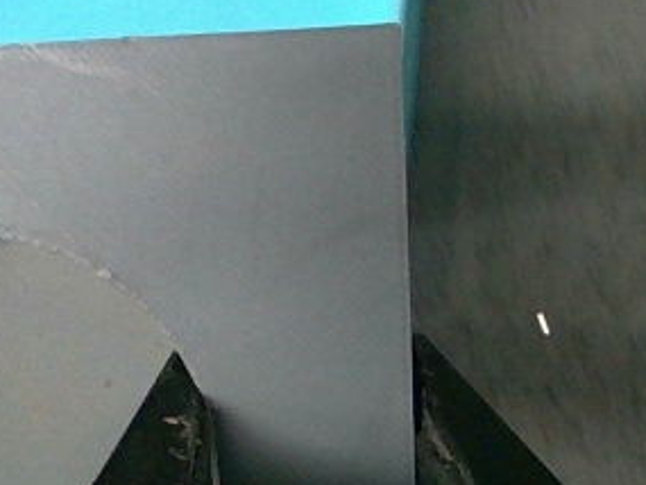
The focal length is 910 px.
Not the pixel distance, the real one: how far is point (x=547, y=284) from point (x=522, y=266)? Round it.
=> 1 cm.
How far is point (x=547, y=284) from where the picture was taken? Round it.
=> 31 cm.
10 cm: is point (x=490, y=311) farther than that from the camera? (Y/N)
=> Y.
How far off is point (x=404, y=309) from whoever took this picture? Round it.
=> 9 cm.
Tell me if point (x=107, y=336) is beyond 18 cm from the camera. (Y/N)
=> N.
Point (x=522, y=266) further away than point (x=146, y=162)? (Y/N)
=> Y.
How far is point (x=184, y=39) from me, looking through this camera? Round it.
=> 8 cm.
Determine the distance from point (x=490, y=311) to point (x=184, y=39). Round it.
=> 24 cm.
